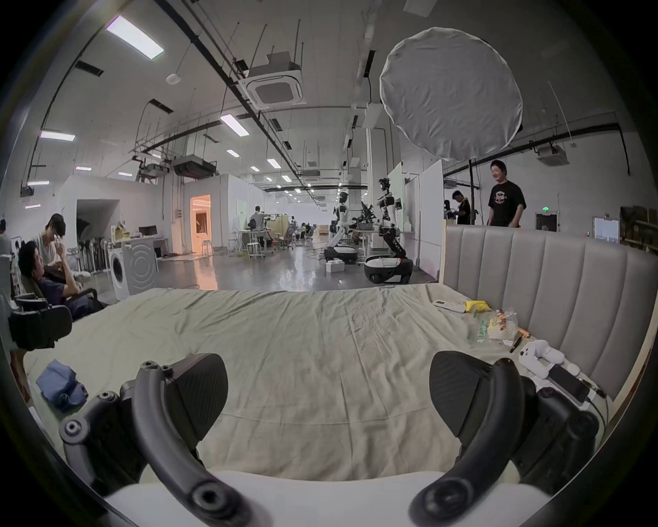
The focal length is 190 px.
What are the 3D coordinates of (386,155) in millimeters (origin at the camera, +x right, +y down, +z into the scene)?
(1831, -3447, 5424)

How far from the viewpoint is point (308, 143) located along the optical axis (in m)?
6.653

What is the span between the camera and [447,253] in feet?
3.195

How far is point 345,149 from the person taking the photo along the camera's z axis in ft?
21.887

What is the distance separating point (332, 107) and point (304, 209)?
385.4 centimetres

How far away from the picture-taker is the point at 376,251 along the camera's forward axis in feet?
15.782

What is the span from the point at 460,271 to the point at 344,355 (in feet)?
2.482

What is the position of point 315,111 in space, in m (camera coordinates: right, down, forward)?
(-0.457, -5.150, 5.283)

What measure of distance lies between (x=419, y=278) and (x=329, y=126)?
19.699 feet

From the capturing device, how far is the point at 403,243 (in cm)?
393.3

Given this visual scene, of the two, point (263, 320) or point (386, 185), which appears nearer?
point (263, 320)

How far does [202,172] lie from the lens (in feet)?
18.602

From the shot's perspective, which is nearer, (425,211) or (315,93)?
(425,211)

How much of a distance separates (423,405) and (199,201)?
8480 millimetres

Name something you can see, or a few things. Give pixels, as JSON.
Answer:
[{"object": "blue cloth", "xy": [60, 389]}]

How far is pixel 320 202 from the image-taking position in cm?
704.6

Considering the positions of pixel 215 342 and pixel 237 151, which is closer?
pixel 215 342

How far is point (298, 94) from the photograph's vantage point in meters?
2.578
